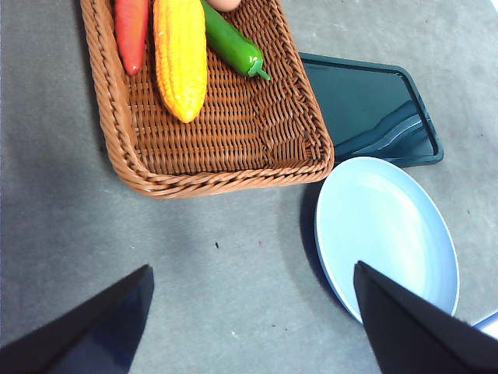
A vertical line sweeps across the photo from right to left. Which does it reach last, the carrot or the green pepper seen at [231, 44]?
=> the carrot
Moving a pointer rightward across the image, is the green pepper seen at [231, 44] reached after the carrot?
=> yes
